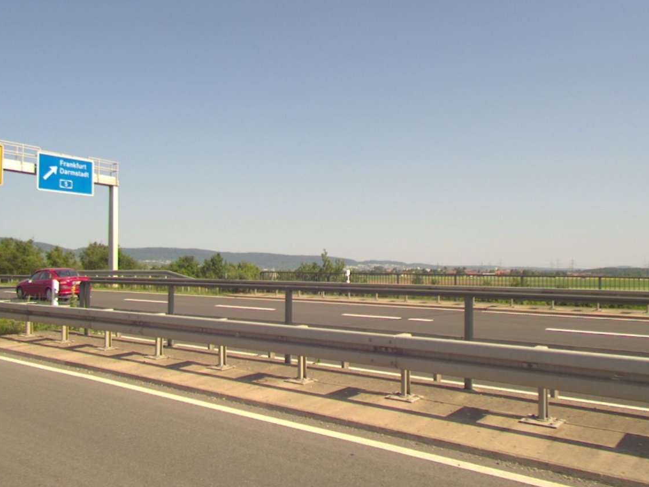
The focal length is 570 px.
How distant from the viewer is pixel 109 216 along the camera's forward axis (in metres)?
35.8

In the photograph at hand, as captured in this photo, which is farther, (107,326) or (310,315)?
(310,315)

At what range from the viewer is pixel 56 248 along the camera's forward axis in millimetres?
50089

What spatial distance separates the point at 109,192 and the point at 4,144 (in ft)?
23.1

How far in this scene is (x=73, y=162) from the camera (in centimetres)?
3331

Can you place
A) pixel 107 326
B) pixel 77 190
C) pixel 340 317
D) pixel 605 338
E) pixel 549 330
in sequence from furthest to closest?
1. pixel 77 190
2. pixel 340 317
3. pixel 549 330
4. pixel 605 338
5. pixel 107 326

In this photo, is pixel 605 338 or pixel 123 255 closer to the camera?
pixel 605 338

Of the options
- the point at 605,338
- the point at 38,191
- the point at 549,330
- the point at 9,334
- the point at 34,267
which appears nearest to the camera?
the point at 9,334

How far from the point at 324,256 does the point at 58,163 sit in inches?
637

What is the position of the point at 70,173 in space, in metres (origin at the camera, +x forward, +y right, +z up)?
(33.10, -14.93, 3.99)

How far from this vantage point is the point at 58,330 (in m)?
9.60

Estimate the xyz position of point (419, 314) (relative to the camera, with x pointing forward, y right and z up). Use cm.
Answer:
(1858, 304, -221)

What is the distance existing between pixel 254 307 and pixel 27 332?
11599mm

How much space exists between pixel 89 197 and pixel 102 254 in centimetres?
812

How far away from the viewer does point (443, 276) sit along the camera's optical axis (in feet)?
72.6

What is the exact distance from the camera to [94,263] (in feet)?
135

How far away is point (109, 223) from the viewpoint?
35758 millimetres

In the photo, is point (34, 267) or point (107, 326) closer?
point (107, 326)

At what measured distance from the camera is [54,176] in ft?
106

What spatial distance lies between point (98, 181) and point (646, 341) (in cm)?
3106

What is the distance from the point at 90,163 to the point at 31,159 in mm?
3276

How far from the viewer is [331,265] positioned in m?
33.2

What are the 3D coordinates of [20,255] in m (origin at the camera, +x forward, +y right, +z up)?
(49.93, -27.15, -1.01)
